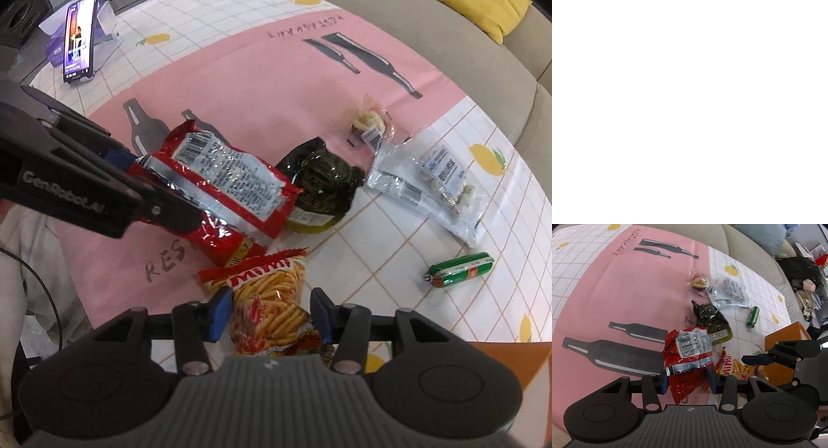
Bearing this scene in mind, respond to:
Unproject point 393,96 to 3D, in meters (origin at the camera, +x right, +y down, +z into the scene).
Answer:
(0.153, -0.173, 0.269)

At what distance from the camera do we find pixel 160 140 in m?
0.244

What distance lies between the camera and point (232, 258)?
0.180 meters

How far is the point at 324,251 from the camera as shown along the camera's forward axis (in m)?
0.212

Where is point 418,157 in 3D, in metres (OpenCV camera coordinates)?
(0.144, -0.074, 0.218)

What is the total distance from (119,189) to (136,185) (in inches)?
0.66

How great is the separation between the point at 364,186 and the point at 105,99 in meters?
0.353

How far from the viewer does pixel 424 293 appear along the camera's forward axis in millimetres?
200

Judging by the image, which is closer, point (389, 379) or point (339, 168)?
point (389, 379)

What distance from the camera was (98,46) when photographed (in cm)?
30.4

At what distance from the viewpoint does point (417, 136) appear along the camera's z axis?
25.0 cm

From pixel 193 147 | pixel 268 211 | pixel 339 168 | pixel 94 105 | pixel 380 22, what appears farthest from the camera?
pixel 380 22

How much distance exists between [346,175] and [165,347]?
208 mm

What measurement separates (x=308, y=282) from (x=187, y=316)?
135mm

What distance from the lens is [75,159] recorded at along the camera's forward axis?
0.241 feet

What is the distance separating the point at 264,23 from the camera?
319 mm

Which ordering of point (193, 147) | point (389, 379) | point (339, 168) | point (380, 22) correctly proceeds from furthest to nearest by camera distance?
point (380, 22) → point (339, 168) → point (193, 147) → point (389, 379)

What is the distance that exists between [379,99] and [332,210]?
0.178m

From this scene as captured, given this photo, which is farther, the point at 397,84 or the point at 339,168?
the point at 397,84

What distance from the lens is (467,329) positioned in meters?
0.187

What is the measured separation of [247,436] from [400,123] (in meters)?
0.314

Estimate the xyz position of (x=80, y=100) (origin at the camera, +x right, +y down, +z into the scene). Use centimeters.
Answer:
(-29.5, -20.3, 27.7)
